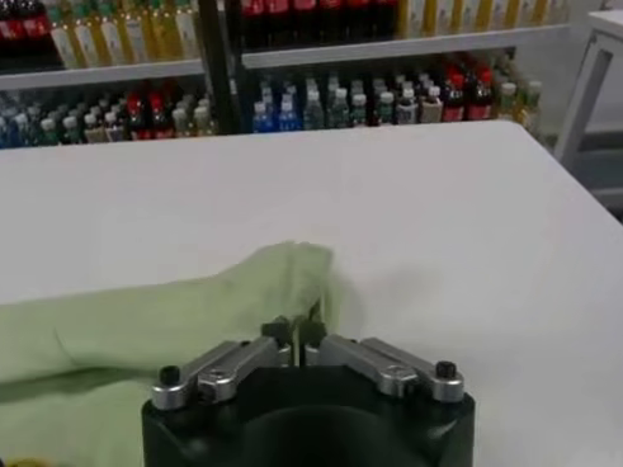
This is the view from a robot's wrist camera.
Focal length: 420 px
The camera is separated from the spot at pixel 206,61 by 43 inches.
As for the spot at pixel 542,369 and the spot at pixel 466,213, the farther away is the spot at pixel 466,213.
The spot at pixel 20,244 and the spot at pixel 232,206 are 8 inches apart.
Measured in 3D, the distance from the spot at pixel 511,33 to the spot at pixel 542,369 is 45 inches.
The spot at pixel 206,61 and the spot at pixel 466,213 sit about 36 inches from each other.
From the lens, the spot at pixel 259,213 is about 17 inches away.
